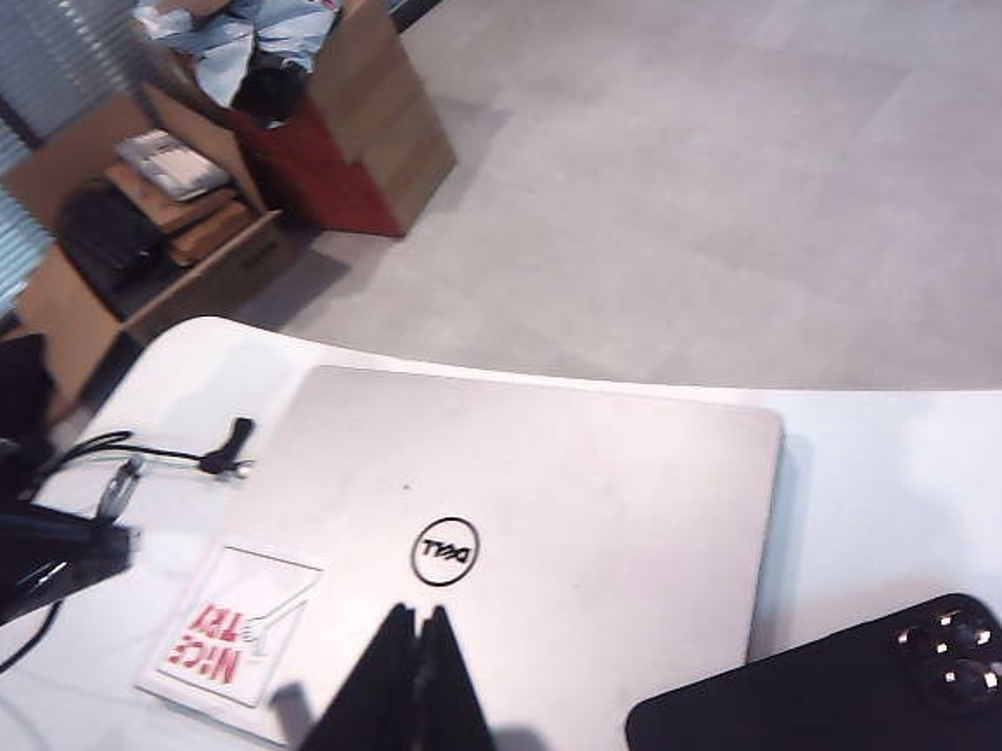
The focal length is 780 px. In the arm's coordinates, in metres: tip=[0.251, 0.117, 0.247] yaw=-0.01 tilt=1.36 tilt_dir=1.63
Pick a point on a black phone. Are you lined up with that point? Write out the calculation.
Black phone: pixel (933, 677)
Where the gripper would land if it went straight down: below the picture
Offset right in the picture ≈ 0.105 m
Offset up in the picture ≈ 0.092 m
Picture right, in the arm's axes = (cos(yaw), sin(yaw)) = (cos(-0.01), sin(-0.01)) = (1.000, -0.010)
Picture up, in the arm's axes = (-sin(yaw), cos(yaw)) = (0.010, 1.000)
Move = offset right × picture right + offset up × picture up = 0.105 × (1.000, -0.010) + 0.092 × (0.010, 1.000) = (0.106, 0.091) m
Goal = tip + move = (0.251, 0.117) + (0.106, 0.091) = (0.357, 0.208) m
Length of the move = √(0.106² + 0.091²) = 0.140 m
Lined up (within 0.02 m)? 0.140 ≥ 0.02, so no
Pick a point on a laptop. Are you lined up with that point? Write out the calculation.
Laptop: pixel (584, 526)
Where the gripper would land if it went straight down: below the picture
Offset right in the picture ≈ -0.033 m
Offset up in the picture ≈ 0.184 m
Picture right, in the arm's axes = (cos(yaw), sin(yaw)) = (cos(-0.01), sin(-0.01)) = (1.000, -0.010)
Picture up, in the arm's axes = (-sin(yaw), cos(yaw)) = (0.010, 1.000)
Move = offset right × picture right + offset up × picture up = -0.033 × (1.000, -0.010) + 0.184 × (0.010, 1.000) = (-0.031, 0.184) m
Goal = tip + move = (0.251, 0.117) + (-0.031, 0.184) = (0.220, 0.301) m
Length of the move = √((-0.031)² + 0.184²) = 0.187 m
Lined up (within 0.02 m)? 0.187 ≥ 0.02, so no
